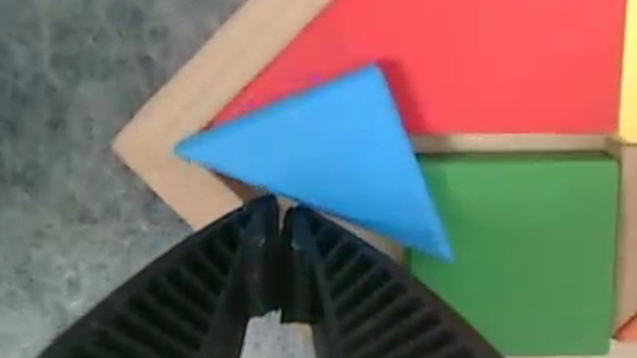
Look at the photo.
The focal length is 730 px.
[INFO] estimated width of the green square (inches): 1.4
[INFO] camera range to the green square (inches): 5.0
[INFO] 3D dist the light blue triangle @ [329, 152] to the green square @ [517, 246] (inches): 1.4
